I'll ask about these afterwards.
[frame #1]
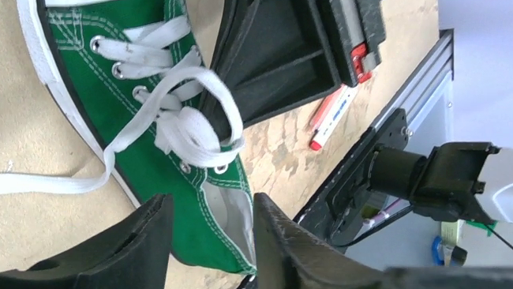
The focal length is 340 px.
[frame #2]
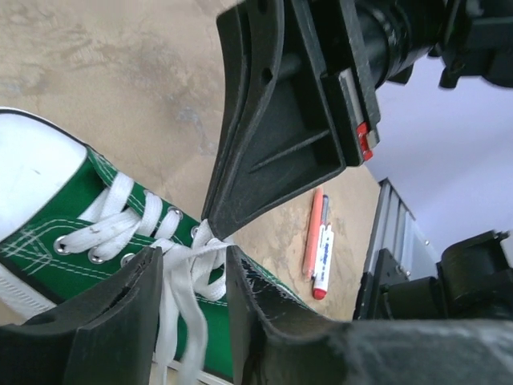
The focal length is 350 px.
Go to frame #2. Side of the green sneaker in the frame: left.
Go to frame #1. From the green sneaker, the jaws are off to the right as seen in the photo.
